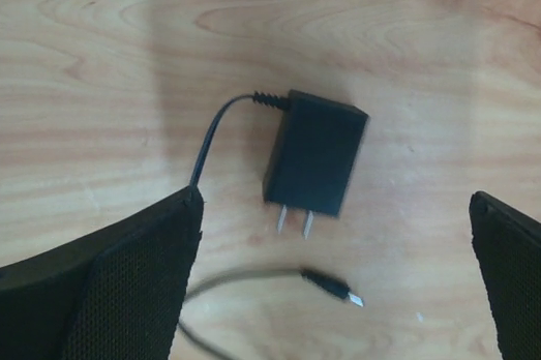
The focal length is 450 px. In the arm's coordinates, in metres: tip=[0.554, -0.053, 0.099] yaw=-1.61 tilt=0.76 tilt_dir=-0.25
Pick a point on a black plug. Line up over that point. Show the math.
Black plug: at (320, 135)
Spot straight below the gripper: (315, 163)
Gap right in the image ≈ 0.003 m
Gap up in the image ≈ 0.012 m
Image right, in the arm's axes = (cos(yaw), sin(yaw)) = (cos(-1.61), sin(-1.61)) = (-0.039, -0.999)
Image up, in the arm's axes = (-sin(yaw), cos(yaw)) = (0.999, -0.039)
Move = gap right * image right + gap up * image up = 0.003 * (-0.039, -0.999) + 0.012 * (0.999, -0.039) = (0.012, -0.003) m
New position = tip + move = (0.554, -0.053) + (0.012, -0.003) = (0.566, -0.056) m
Length of the move = sqrt(0.012^2 + (-0.003)^2) = 0.012 m
Lined up before the move (within 0.02 m)? 0.012 < 0.02, so yes
